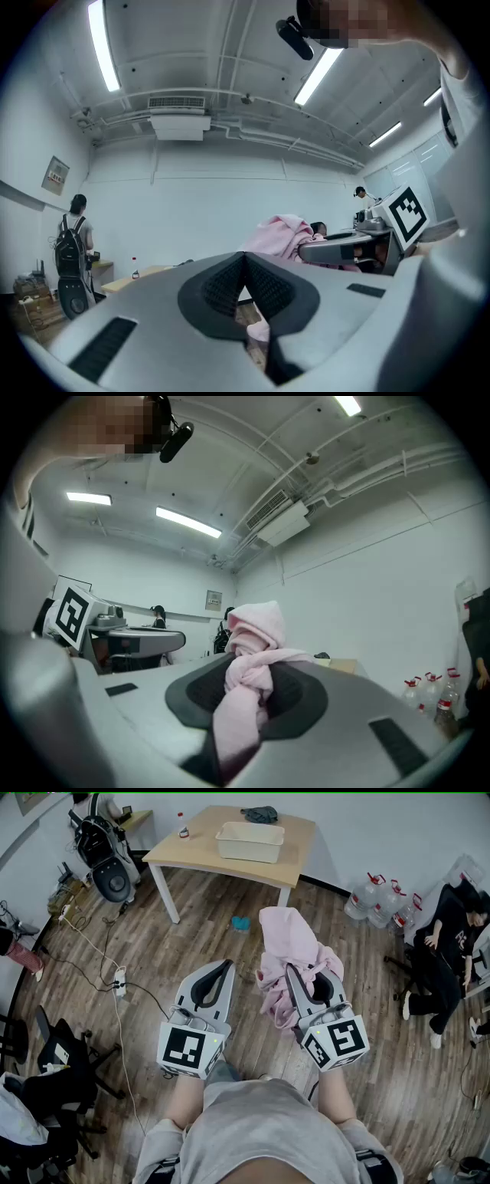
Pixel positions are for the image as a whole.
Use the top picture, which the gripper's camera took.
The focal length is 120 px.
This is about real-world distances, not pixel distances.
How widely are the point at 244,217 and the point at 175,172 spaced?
58.10 inches

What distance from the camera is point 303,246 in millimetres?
136

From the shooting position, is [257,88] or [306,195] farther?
[306,195]

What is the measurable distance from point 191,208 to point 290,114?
3.26 m

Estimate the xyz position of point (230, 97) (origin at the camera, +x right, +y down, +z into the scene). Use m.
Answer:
(-0.277, -1.821, 1.770)

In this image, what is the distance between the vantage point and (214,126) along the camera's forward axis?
1.99 metres

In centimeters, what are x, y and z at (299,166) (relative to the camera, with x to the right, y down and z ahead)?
(139.7, -74.5, 279.1)

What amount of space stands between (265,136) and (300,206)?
165.0cm

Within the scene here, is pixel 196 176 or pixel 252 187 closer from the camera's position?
pixel 196 176

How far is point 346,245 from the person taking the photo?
0.09 meters

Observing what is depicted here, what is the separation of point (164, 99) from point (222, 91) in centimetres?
88.0

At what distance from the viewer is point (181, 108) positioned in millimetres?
1408

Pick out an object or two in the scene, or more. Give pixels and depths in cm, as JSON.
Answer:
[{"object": "pink cloth", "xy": [280, 234], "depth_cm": 16.4}]

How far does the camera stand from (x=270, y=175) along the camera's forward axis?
2.42 meters

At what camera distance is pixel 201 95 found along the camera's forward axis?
1.63m

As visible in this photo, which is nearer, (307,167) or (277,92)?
(277,92)

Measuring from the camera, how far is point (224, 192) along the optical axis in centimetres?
201.7

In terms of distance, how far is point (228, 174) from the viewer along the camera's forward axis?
7.053 ft
